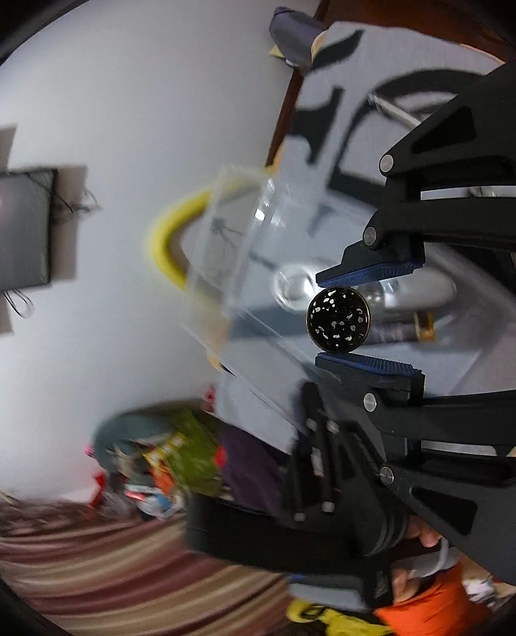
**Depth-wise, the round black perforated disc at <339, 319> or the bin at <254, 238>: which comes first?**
the round black perforated disc

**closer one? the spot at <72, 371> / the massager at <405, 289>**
the massager at <405, 289>

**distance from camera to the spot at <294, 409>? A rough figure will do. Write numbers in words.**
eight inches

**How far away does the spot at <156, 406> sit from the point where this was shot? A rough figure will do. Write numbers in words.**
fifty inches

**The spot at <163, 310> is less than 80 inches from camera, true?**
yes

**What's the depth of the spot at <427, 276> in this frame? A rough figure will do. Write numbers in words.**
six inches

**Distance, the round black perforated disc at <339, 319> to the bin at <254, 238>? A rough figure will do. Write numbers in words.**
seven inches

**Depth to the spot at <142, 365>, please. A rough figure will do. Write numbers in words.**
forty-three inches

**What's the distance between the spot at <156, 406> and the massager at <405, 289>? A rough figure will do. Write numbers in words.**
fifty-six inches

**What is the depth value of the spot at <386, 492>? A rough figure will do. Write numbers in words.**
three inches

